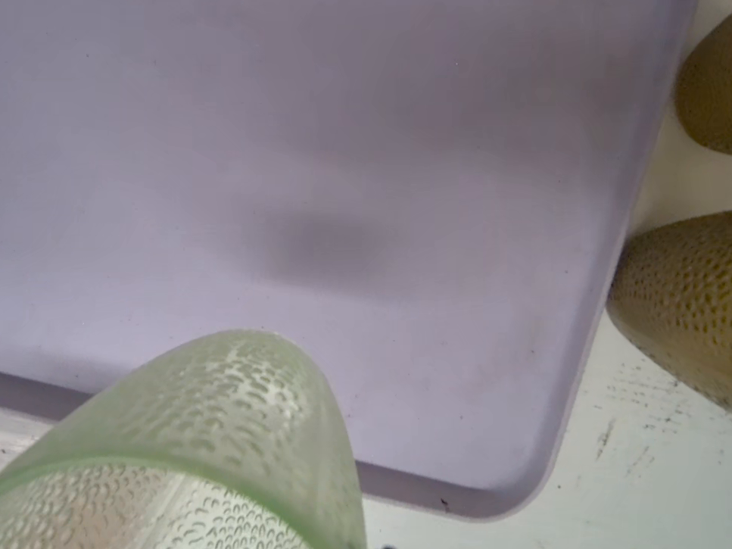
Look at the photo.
What's the depth to point <272, 191>? (Unit: mm)

219

What's the depth to point <148, 5>? (Unit: mm)

206

What's the depth to point <551, 538>? (Unit: mm)

256

What's the depth to point <263, 482>? (Unit: mm)

74

What's the depth to point <468, 253>? (Unit: mm)

231

